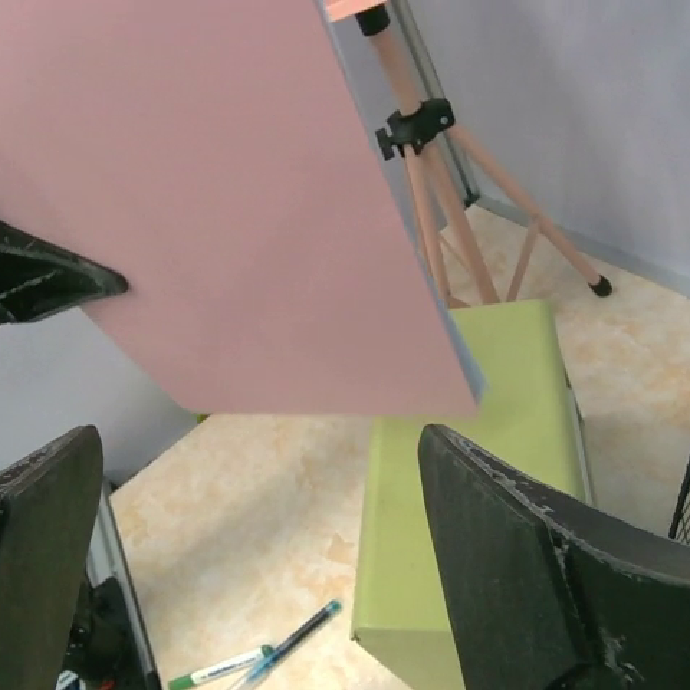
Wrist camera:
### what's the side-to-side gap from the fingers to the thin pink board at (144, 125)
left: 50 millimeters

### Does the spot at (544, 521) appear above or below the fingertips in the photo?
below

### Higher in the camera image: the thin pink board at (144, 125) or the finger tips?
the thin pink board at (144, 125)

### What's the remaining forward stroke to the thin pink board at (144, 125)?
153 millimeters

